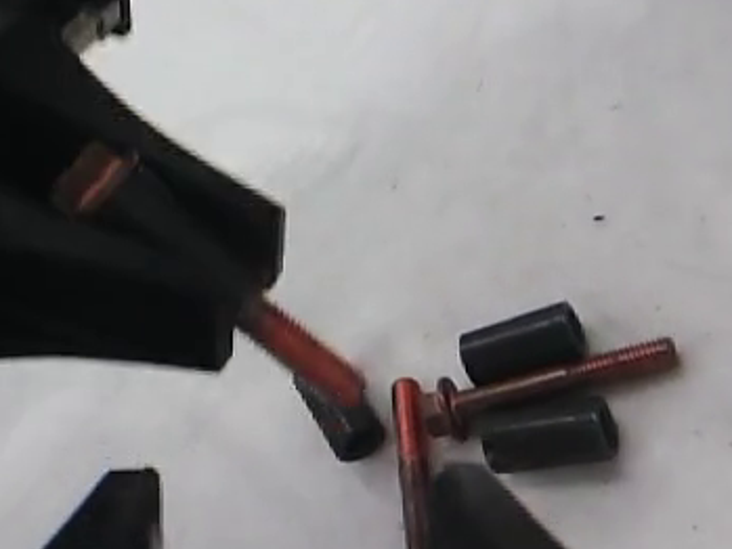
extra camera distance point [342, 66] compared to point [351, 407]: 8.5 cm
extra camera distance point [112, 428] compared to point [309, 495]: 5.5 cm
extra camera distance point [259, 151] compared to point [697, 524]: 13.9 cm
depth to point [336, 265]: 36.9 cm
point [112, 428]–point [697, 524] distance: 21.5 cm
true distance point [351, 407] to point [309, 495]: 3.4 cm
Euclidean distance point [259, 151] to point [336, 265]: 7.2 cm
